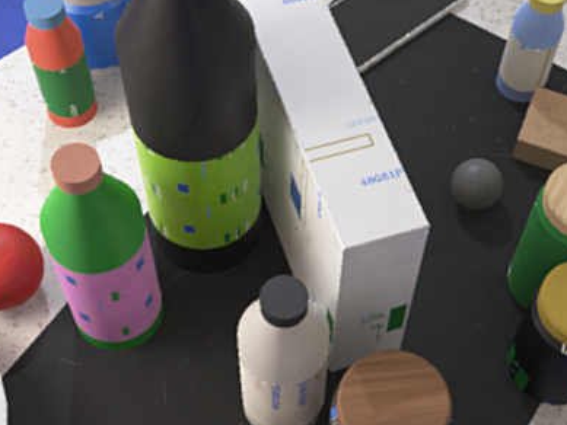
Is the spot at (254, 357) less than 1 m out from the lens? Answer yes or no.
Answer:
yes
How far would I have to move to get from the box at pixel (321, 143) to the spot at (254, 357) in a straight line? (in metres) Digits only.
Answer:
0.144
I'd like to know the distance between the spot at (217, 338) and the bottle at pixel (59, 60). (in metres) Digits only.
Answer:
0.254
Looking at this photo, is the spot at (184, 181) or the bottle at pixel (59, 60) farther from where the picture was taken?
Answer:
bottle at pixel (59, 60)
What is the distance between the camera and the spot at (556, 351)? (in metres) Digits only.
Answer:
0.686
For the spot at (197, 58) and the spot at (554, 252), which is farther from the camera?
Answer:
spot at (554, 252)
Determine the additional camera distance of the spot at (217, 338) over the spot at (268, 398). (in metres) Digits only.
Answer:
0.106
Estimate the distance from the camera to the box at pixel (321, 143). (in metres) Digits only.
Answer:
0.658
